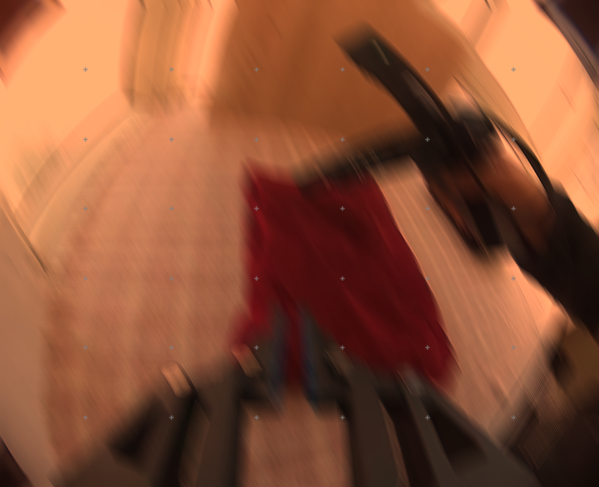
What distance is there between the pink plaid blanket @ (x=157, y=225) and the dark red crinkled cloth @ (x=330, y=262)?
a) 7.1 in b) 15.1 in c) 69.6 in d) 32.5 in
a

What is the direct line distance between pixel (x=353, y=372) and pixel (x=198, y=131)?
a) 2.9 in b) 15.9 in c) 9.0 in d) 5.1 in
b

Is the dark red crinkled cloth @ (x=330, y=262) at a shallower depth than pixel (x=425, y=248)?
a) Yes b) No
a

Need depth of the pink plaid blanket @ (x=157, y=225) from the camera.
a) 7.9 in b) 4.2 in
a

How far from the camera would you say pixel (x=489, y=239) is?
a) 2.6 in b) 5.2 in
b

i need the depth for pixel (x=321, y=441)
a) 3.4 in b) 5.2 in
b

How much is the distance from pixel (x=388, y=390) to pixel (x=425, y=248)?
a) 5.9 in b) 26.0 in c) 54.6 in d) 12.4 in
d

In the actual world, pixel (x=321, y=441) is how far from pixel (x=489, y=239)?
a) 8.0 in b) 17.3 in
a

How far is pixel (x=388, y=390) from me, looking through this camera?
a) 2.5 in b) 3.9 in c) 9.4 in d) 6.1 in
a

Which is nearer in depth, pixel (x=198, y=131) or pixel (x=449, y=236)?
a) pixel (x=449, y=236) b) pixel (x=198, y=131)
b

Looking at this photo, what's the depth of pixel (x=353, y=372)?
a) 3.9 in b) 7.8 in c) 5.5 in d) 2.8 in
d

